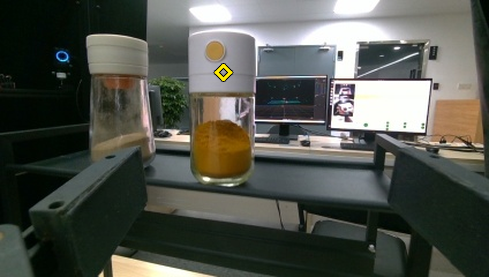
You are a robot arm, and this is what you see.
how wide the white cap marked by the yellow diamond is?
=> Just about 2.3 inches.
